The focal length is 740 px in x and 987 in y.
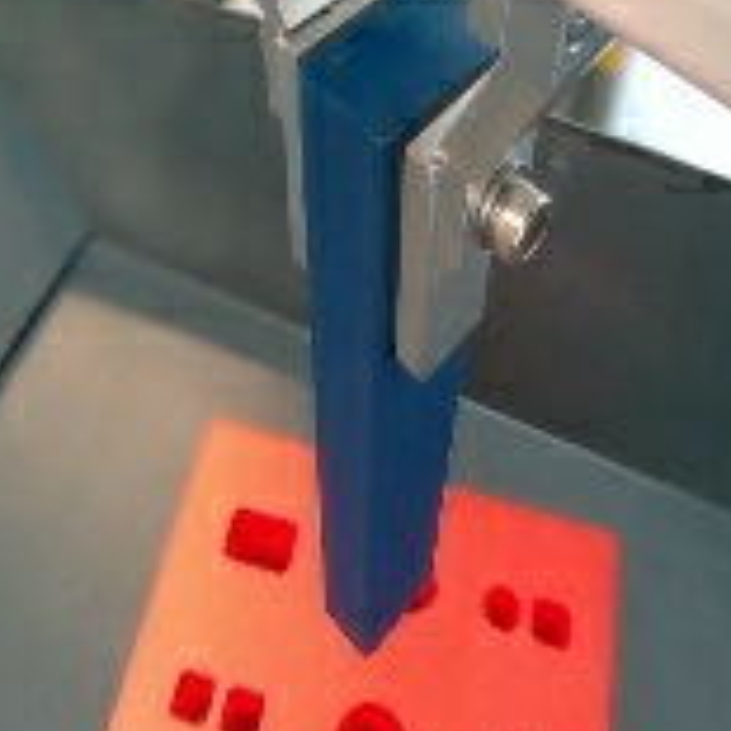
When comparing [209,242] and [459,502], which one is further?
[209,242]

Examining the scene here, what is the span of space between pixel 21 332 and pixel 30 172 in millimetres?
87

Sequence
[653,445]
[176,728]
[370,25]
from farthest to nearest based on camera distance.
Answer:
1. [653,445]
2. [176,728]
3. [370,25]

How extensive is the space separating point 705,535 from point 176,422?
0.338m

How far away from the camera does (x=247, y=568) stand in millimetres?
379

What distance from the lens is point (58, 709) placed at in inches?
15.33

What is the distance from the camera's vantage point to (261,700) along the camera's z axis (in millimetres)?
350

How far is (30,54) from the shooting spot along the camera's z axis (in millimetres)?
485

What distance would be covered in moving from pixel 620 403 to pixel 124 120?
0.345 metres

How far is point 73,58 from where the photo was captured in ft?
1.564

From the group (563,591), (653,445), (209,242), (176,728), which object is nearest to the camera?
(176,728)

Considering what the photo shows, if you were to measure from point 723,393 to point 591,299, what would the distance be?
8.6cm

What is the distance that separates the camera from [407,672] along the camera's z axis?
1.168 ft

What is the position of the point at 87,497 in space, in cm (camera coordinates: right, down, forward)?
(-17.3, 6.2, 45.0)

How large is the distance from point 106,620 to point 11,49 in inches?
11.38

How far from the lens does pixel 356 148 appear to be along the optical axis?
12.3cm

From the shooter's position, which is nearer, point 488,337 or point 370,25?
point 370,25

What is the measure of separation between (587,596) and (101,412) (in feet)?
1.028

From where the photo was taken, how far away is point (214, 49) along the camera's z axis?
442 millimetres

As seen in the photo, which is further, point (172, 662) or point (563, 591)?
point (563, 591)

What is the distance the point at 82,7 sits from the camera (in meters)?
0.455

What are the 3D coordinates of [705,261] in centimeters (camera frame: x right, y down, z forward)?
(17.7, -4.0, 38.9)

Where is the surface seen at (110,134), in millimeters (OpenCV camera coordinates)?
(-172, -116, 498)
